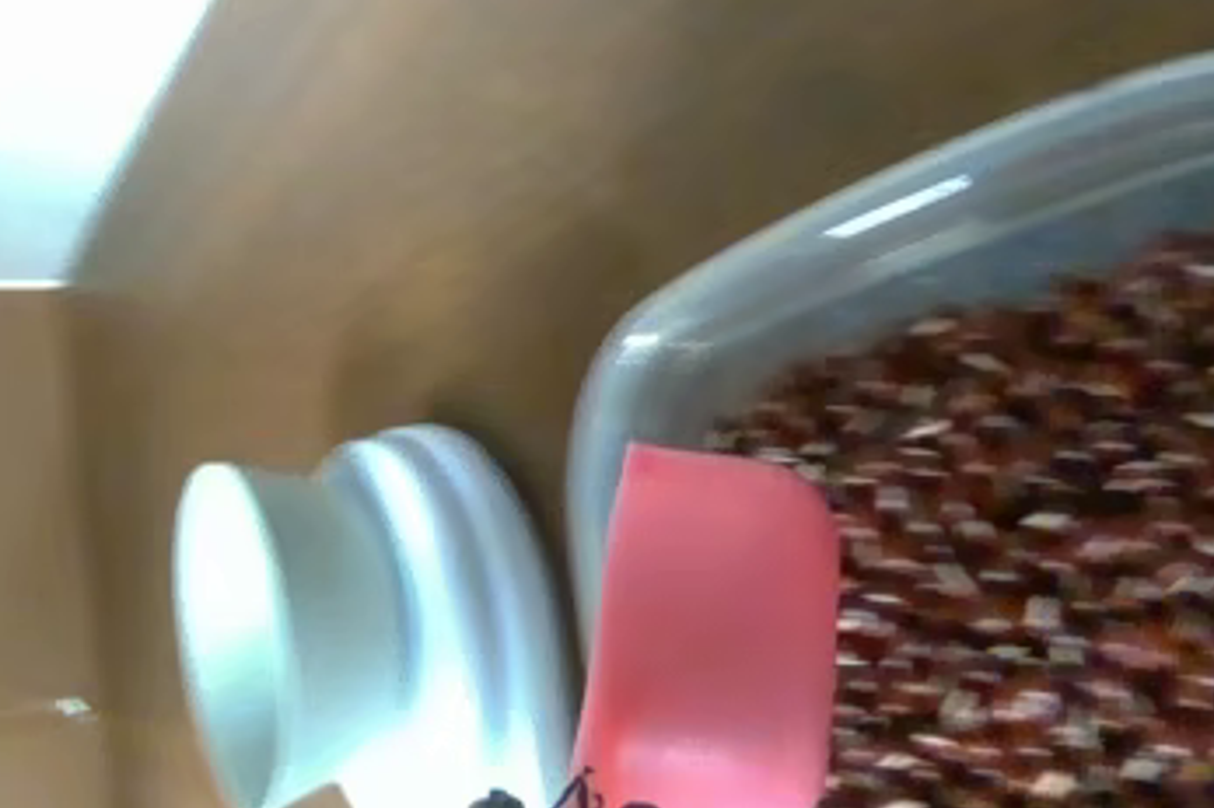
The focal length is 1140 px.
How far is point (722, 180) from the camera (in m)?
0.293
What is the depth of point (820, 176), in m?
0.264
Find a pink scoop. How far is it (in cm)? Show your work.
Pixel: (722, 571)
Edge pixels: (597, 633), (829, 668)
Size in pixels = √((829 - 597)² + (668 - 633)²) = 235 px
True size ≈ 2.3 cm
Distance from the camera = focal length × true size / size in pixels = 1140 × 2.3 / 235 = 11.2 cm
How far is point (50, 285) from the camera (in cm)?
113.9
